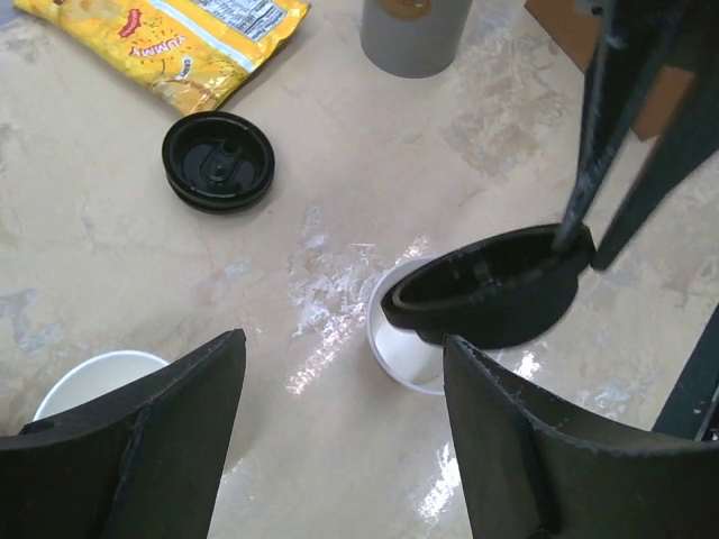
**Is point (635, 518) more than 20 millimeters from where the picture was taken?**
yes

**Is point (402, 48) more than 820 millimeters from where the picture was taken?**
no

**Is point (58, 236) more than 500 millimeters from where the picture was taken?**
no

